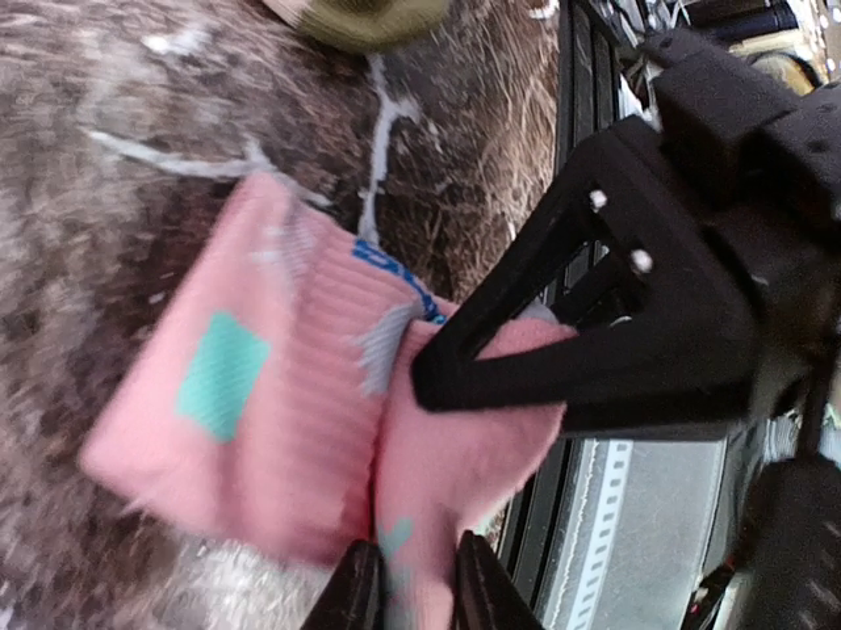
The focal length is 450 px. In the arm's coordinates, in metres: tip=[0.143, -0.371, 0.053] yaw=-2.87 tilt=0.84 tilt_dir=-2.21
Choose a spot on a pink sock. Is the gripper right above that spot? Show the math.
Pink sock: pixel (250, 419)
Spot straight below the gripper: (419, 551)
Error right in the picture ≈ -0.030 m
Error up in the picture ≈ 0.032 m
Picture right, in the arm's axes = (cos(yaw), sin(yaw)) = (cos(-2.87), sin(-2.87)) = (-0.963, -0.268)
Picture up, in the arm's axes = (-sin(yaw), cos(yaw)) = (0.268, -0.963)
Move = error right × picture right + error up × picture up = -0.030 × (-0.963, -0.268) + 0.032 × (0.268, -0.963) = (0.037, -0.023) m
Target = tip + move = (0.143, -0.371) + (0.037, -0.023) = (0.180, -0.394) m
Length of the move = √(0.037² + (-0.023)²) = 0.044 m
Lined up (within 0.02 m)? 0.044 ≥ 0.02, so no
